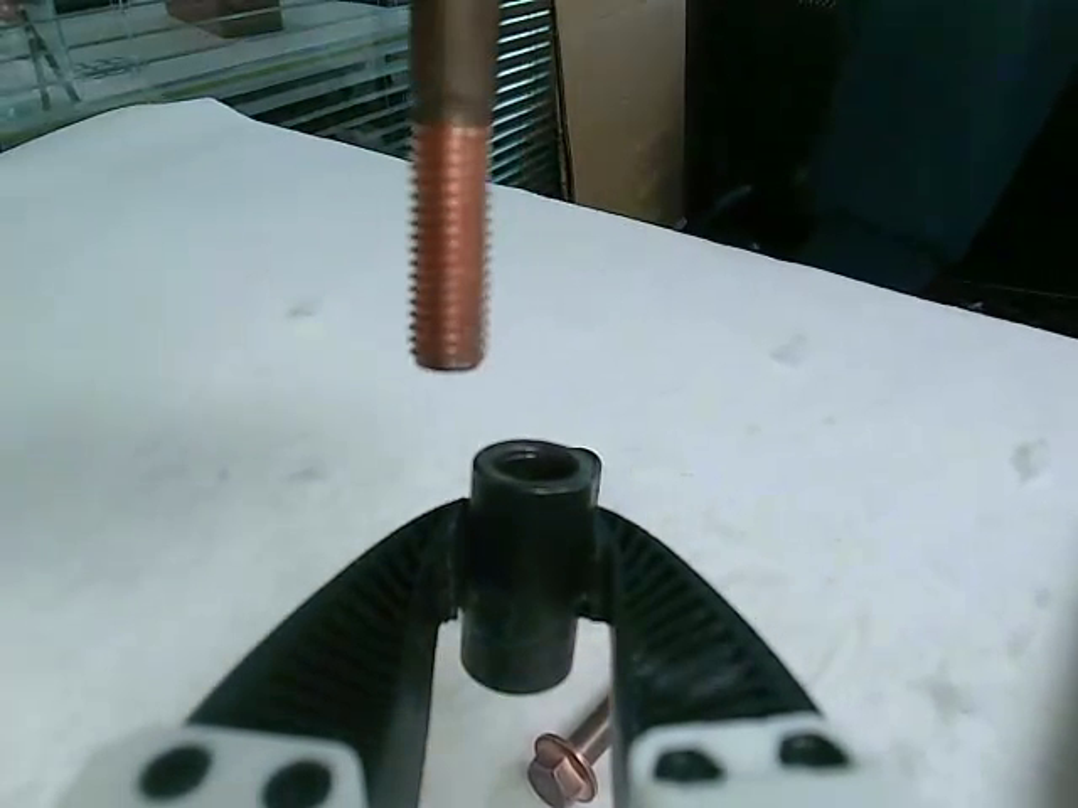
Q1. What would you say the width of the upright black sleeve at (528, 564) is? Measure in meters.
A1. 0.022 meters.

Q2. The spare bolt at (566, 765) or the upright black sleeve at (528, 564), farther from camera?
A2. The spare bolt.

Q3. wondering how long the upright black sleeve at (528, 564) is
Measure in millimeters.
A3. 42 millimeters.

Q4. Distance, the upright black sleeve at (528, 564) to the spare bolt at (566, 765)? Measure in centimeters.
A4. 10.6 centimeters.

